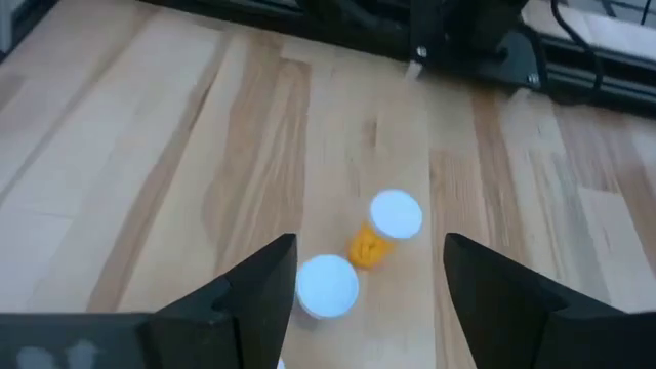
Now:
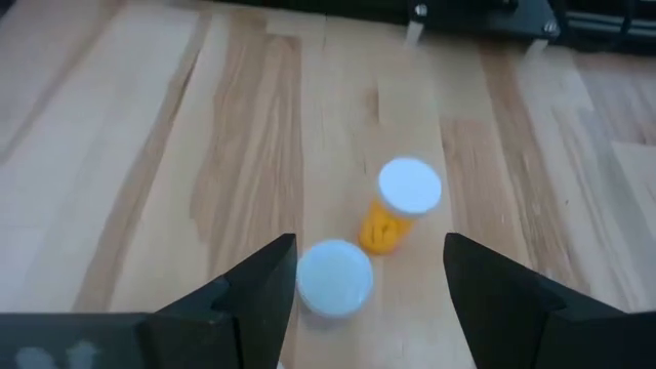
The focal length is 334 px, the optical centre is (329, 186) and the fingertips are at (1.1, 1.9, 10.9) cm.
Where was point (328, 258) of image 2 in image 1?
[322, 271]
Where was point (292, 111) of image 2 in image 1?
[299, 131]
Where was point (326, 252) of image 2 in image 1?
[320, 265]
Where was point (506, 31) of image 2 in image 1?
[495, 78]
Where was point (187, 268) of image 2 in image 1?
[195, 266]
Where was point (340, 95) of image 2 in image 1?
[343, 122]
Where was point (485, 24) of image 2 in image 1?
[476, 69]
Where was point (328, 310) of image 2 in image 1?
[320, 312]
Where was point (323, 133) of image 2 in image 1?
[324, 155]
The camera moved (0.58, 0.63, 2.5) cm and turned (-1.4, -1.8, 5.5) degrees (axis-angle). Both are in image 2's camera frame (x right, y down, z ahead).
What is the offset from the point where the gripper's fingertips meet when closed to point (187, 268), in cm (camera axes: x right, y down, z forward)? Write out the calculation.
Same point in image 1: (195, 266)
Lens distortion: small
Without the rotation = (195, 266) rotated by (1.4, 1.8, -5.5) degrees = (215, 268)
Shift in x = 215 - 187 = 28 px
Pixels from centre = 215 - 329 = -114 px
Depth = (focal length · move right - pixels from centre · move ahead) / shift = (334 · 0.58 - (-114) · 2.5) / 28 = (193.72 - (-285)) / 28 = 478.72 / 28 = 17.1 cm
Right of the camera = (x - centre x) · depth / focal length = (187 - 329) · 17.1 / 334 = -7.3 cm
Down from the camera = (y - centre y) · depth / focal length = (268 - 186) · 17.1 / 334 = 4.2 cm
From the fingertips = (right, down, depth) - fingertips = (-7.3, 4.2, 17.1) - (1.1, 1.9, 10.9) = (-8.4, 2.3, 6.2) cm
Would closing now pinch that exact spot? no
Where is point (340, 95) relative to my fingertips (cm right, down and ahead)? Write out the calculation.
Same point in image 1: (343, 122)
Lens distortion: small
Without the rotation = (343, 122) rotated by (1.4, 1.8, -5.5) degrees = (347, 112)
Shift in y = 112 - 95 = 17 px
Pixels from centre = 112 - 186 = -74 px
Depth = (focal length · move down - pixels from centre · move ahead) / shift = (334 · 0.63 - (-74) · 2.5) / 17 = (210.42 - (-185)) / 17 = 395.42 / 17 = 23.3 cm
Right of the camera = (x - centre x) · depth / focal length = (340 - 329) · 23.3 / 334 = 0.8 cm
Down from the camera = (y - centre y) · depth / focal length = (95 - 186) · 23.3 / 334 = -6.3 cm
From the fingertips = (right, down, depth) - fingertips = (0.8, -6.3, 23.3) - (1.1, 1.9, 10.9) = (-0.3, -8.2, 12.4) cm
Would closing now pinch that exact spot? no
